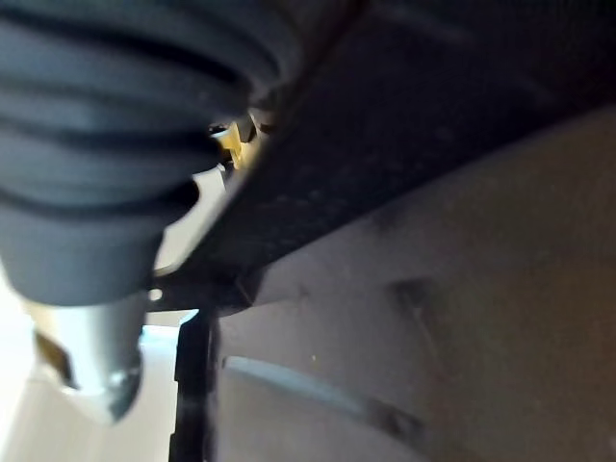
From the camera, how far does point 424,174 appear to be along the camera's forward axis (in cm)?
7.4

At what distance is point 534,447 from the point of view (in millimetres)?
73

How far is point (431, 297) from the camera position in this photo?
0.075 m

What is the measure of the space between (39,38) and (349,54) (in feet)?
0.247

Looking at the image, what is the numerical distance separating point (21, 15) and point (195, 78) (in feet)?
0.135

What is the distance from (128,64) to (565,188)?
9.2cm

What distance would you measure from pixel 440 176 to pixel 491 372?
0.158ft

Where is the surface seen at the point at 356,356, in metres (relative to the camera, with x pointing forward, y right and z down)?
(0.098, 0.020, 0.036)

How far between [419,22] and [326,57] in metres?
0.020

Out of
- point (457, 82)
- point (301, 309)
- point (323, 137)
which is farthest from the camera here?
point (301, 309)

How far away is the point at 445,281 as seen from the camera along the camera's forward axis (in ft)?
0.236

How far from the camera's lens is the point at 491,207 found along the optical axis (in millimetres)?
63

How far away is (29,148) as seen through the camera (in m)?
0.090

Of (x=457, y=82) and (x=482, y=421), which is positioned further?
(x=482, y=421)

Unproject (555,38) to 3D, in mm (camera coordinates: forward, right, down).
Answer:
(45, 39, -31)

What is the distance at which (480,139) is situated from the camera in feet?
0.205

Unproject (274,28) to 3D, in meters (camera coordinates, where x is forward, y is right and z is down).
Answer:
(0.087, -0.005, -0.062)

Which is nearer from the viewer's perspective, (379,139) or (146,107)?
(379,139)

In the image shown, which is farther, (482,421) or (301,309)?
(301,309)

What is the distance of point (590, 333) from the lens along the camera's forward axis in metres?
0.049

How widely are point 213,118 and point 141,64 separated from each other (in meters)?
0.030

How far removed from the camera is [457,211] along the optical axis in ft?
0.229

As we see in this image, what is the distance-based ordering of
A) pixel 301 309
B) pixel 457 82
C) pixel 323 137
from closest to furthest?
pixel 457 82, pixel 323 137, pixel 301 309
